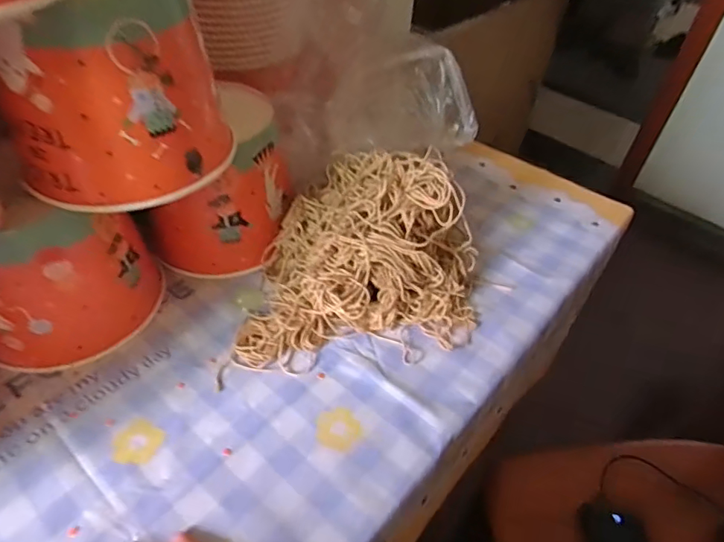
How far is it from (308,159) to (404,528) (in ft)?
1.235

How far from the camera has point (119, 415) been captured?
0.386 m

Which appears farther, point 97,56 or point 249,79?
point 249,79

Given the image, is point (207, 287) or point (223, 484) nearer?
point (223, 484)

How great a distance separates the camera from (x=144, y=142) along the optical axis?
335 millimetres

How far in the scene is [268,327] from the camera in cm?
44.2

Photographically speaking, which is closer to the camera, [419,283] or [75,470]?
[75,470]

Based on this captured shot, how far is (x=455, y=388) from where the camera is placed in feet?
1.364

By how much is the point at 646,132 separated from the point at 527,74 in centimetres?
52.7

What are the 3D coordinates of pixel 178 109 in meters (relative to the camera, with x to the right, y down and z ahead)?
(-0.126, -0.110, 0.343)

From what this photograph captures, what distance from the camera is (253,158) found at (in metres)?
0.442

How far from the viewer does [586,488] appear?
2.060 ft

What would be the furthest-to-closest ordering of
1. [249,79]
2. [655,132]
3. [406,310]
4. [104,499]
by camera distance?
[655,132] → [249,79] → [406,310] → [104,499]

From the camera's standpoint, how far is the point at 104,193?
1.141 feet

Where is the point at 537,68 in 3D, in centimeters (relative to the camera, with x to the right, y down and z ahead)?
(53.3, -61.7, 152.0)

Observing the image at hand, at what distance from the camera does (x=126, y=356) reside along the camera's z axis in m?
0.427

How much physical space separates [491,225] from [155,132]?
0.378 m

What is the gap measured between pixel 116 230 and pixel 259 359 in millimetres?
155

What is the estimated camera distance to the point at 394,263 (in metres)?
0.430

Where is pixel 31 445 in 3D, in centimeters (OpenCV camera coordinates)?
(-24.2, 12.8, 36.6)

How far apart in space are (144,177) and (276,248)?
16.4 centimetres

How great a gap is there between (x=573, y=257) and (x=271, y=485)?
37.9 centimetres

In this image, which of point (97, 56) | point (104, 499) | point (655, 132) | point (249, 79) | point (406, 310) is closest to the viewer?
point (97, 56)
